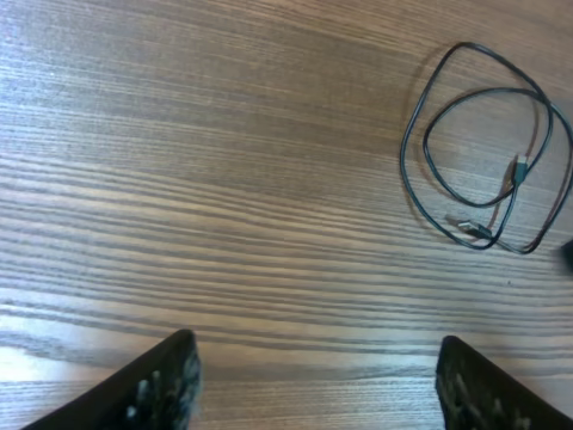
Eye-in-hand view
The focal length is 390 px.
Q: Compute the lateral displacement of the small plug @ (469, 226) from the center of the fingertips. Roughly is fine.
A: Right 0.12 m
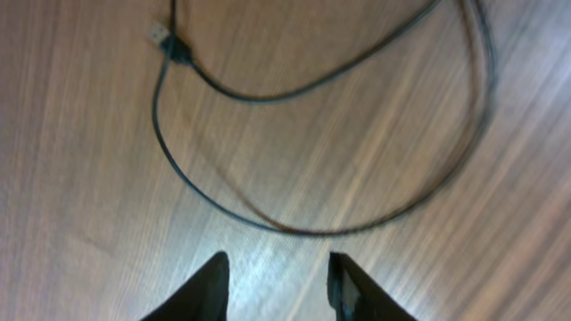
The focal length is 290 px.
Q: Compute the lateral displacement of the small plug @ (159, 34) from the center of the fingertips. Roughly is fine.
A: Left 0.09 m
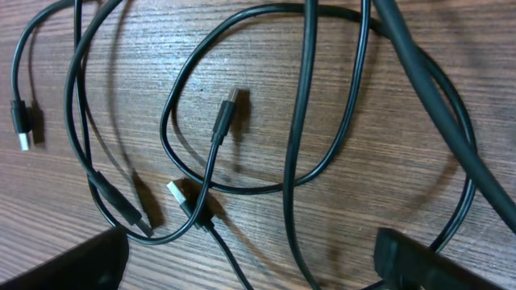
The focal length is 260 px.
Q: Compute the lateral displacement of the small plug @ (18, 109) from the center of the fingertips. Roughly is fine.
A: Left 0.16 m
